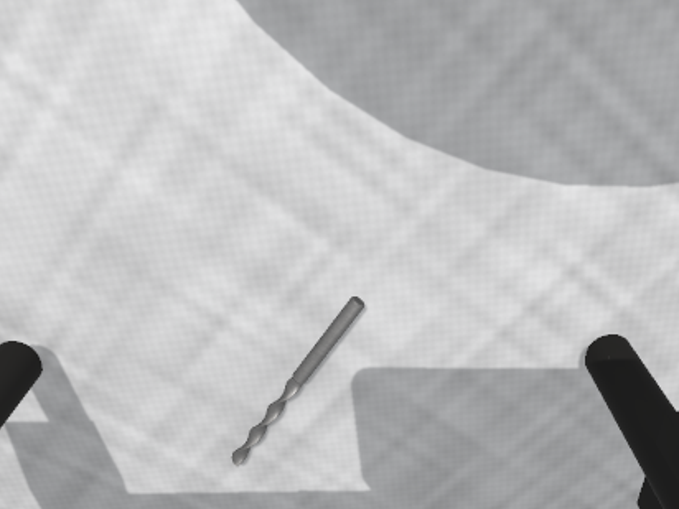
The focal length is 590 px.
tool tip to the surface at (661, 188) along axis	8 millimeters
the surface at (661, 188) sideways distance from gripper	right 64 millimeters
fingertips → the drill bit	7 millimeters
